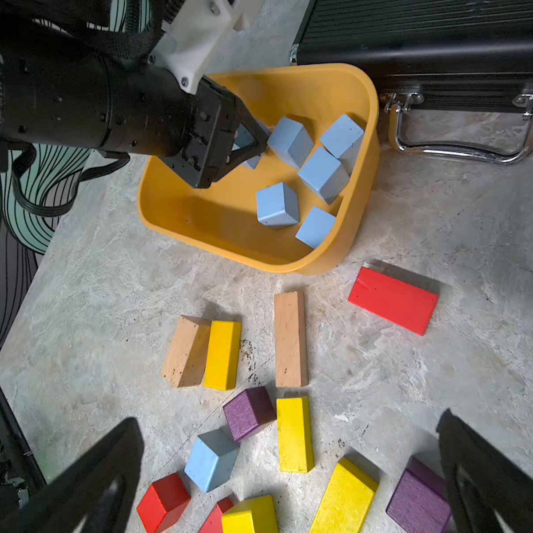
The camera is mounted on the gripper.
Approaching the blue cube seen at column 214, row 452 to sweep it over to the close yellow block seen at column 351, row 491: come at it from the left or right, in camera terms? left
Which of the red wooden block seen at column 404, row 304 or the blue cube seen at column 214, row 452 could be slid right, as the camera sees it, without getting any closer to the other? the red wooden block
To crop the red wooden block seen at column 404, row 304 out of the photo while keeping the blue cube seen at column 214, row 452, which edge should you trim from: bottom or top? top
